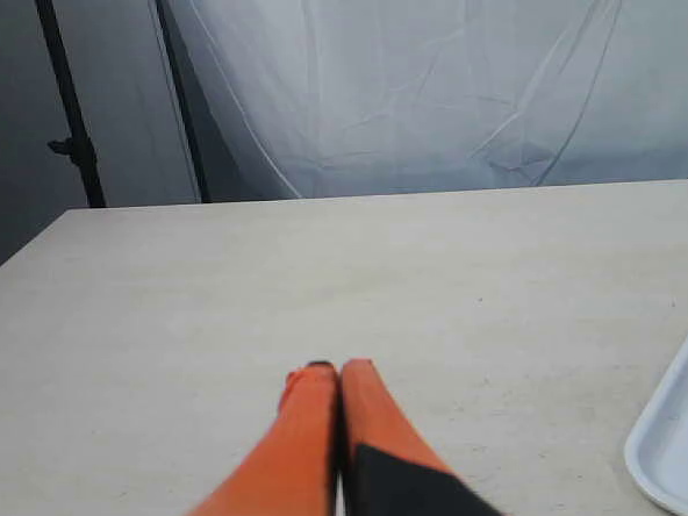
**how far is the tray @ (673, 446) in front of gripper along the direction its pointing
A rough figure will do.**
approx. 18 cm

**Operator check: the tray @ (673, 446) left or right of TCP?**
right

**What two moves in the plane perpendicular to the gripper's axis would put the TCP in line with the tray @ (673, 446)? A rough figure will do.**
20 cm to the right; 16 cm down

